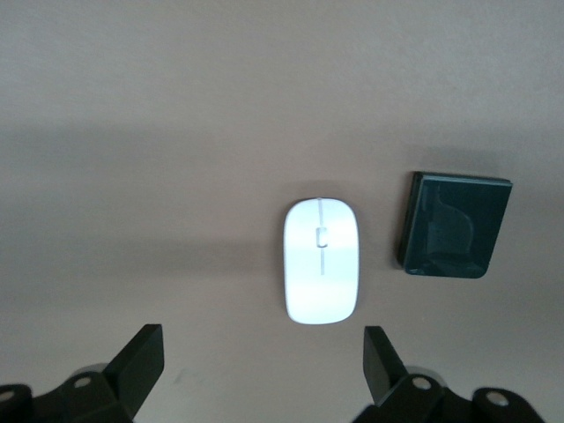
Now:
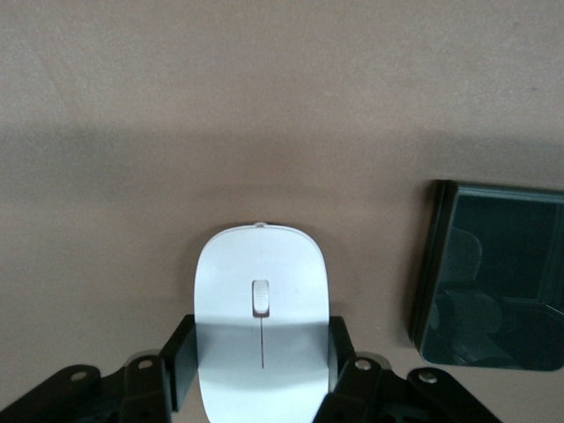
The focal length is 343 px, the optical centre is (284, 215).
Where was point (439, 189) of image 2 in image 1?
[414, 176]
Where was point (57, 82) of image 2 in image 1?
[207, 120]
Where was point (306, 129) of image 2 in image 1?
[341, 144]
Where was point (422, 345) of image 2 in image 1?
[404, 264]
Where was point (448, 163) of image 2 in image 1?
[419, 162]
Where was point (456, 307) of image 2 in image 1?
[423, 241]
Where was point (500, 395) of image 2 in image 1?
[451, 298]
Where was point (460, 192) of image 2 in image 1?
[424, 178]
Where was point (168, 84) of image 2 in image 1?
[267, 120]
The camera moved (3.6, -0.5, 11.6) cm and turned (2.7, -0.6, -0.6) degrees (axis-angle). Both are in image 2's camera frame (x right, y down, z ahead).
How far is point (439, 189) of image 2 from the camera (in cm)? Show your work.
Same point in image 1: (414, 176)
Lens distortion: small
With the camera's turn undone = (414, 176) rotated by (-2.7, 0.6, 0.6) degrees = (418, 194)
Shift in x = 418 - 439 = -21 px
Pixels from centre = 418 - 284 = 134 px
Depth = (focal length × move right - pixels from centre × move ahead) / shift = (343 × 3.6 - 134 × 11.6) / (-21) = (1234.8 - 1554.4) / (-21) = -319.6 / (-21) = 15.2 cm
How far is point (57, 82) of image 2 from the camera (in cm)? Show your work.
Same point in image 1: (207, 120)
Lens distortion: small
With the camera's turn undone = (207, 120) rotated by (-2.7, 0.6, 0.6) degrees = (213, 137)
Shift in x = 213 - 57 = 156 px
Pixels from centre = 213 - 284 = -71 px
Depth = (focal length × move right - pixels from centre × move ahead) / shift = (343 × 3.6 - (-71) × 11.6) / 156 = (1234.8 - (-823.6)) / 156 = 2058.4 / 156 = 13.2 cm
